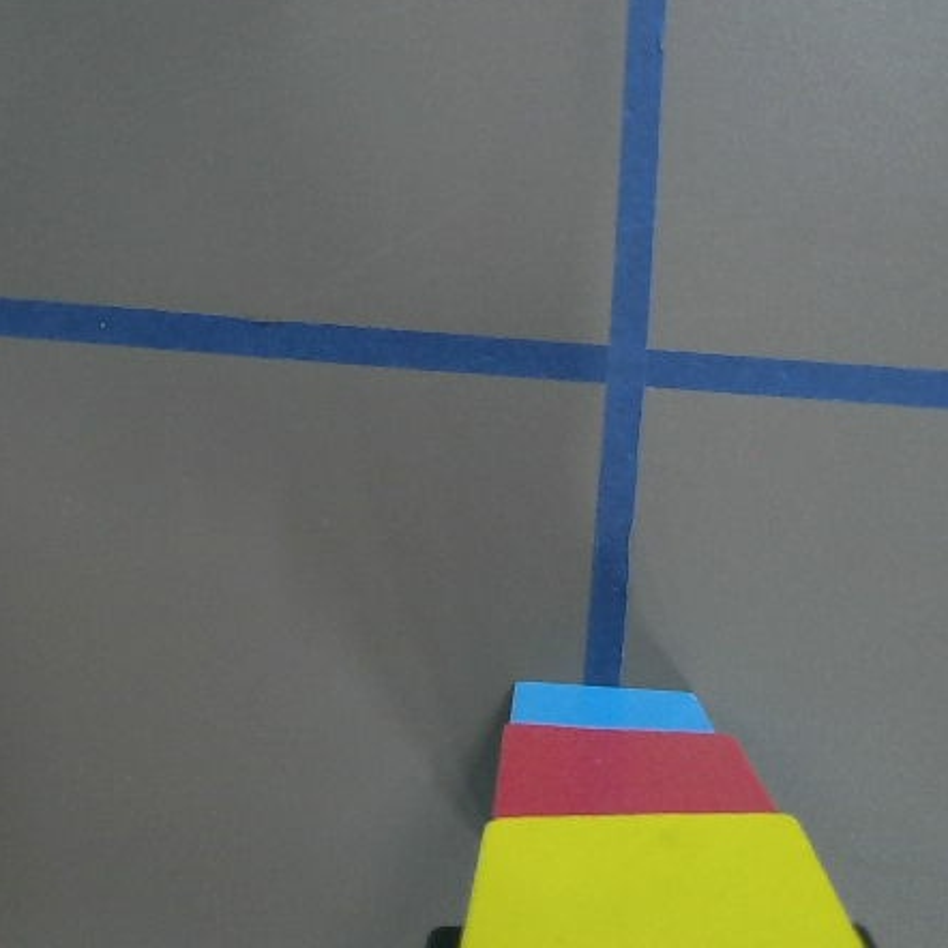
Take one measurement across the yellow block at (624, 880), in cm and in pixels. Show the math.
Real size ~ 5.2 cm
Edge pixels: (475, 880), (828, 880)
Apparent size = 828 - 475 = 353 px
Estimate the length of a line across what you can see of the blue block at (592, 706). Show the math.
Real size ~ 4.8 cm
Edge pixels: (514, 701), (706, 714)
Apparent size = sqrt((706 - 514)**2 + (714 - 701)**2) = 192 px
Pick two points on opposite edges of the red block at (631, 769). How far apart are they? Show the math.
Real size ~ 5.0 cm
Edge pixels: (500, 769), (751, 769)
Apparent size = 751 - 500 = 251 px
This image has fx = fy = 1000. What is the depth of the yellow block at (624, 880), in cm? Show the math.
Depth = focal length * real size / apparent size = 1000 * 5.2 / 353 = 14.7 cm
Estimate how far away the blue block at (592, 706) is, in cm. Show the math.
Depth = focal length * real size / apparent size = 1000 * 4.8 / 192 = 25.0 cm
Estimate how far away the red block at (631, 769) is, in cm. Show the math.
Depth = focal length * real size / apparent size = 1000 * 5.0 / 251 = 19.9 cm
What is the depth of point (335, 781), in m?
0.27
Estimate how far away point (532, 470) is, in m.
0.26
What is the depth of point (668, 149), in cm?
26.1
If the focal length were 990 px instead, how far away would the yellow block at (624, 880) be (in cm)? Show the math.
Depth = focal length * real size / apparent size = 990 * 5.2 / 353 = 14.6 cm
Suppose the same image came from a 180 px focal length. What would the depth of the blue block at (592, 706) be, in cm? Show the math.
Depth = focal length * real size / apparent size = 180 * 4.8 / 192 = 4.5 cm
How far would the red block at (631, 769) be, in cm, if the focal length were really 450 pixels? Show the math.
Depth = focal length * real size / apparent size = 450 * 5.0 / 251 = 9.0 cm
